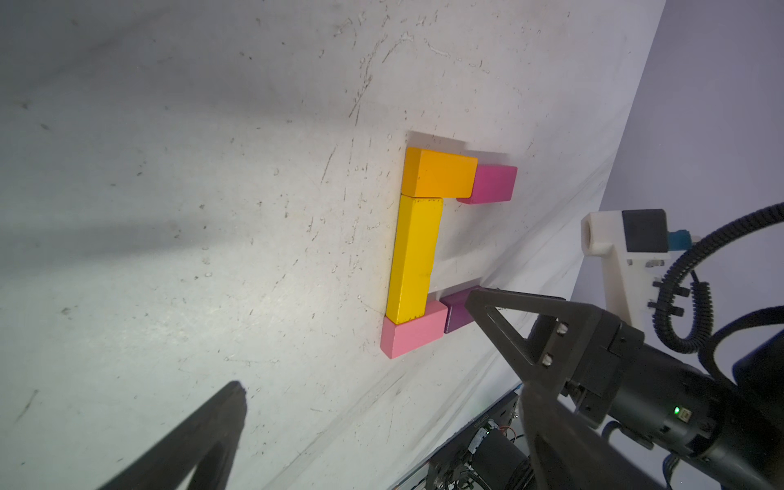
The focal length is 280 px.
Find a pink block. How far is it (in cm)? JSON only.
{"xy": [404, 337], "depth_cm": 21.7}
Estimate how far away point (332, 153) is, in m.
0.155
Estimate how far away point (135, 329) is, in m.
0.124
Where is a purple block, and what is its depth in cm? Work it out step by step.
Position in the image: (458, 317)
Edge pixels: (457, 292), (468, 323)
Size in the image = sqrt((468 - 457)^2 + (323 - 292)^2) = 33 px
True size: about 3.2 cm
Distance from the camera = focal length * true size / size in the image = 280 * 3.2 / 33 = 27.2 cm
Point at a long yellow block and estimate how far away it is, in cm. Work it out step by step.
Position in the image: (417, 215)
Edge pixels: (403, 322), (422, 198)
Size in the image = sqrt((422 - 403)^2 + (322 - 198)^2) = 125 px
True size: about 8.9 cm
Distance from the camera = focal length * true size / size in the image = 280 * 8.9 / 125 = 19.9 cm
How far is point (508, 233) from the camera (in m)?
0.300
